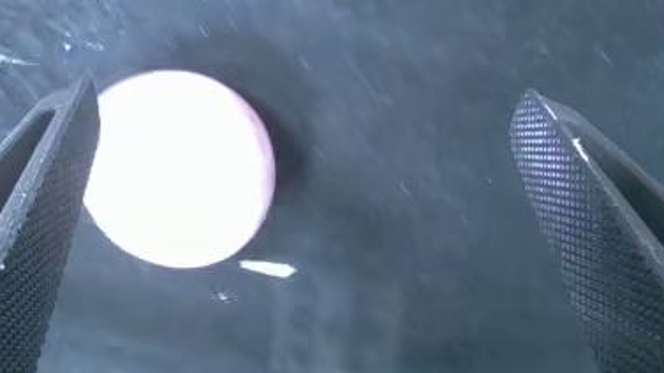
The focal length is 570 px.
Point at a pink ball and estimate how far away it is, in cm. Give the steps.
Location: (182, 173)
Opposite edges: (169, 266), (196, 75)
Size in the image = sqrt((196 - 169)**2 + (266 - 75)**2) = 193 px
Physical size ~ 6.5 cm
Distance from the camera = focal length * physical size / size in the image = 570 * 6.5 / 193 = 19.2 cm
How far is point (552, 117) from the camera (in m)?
0.112
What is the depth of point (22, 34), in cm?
22.0
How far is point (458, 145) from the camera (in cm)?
19.8
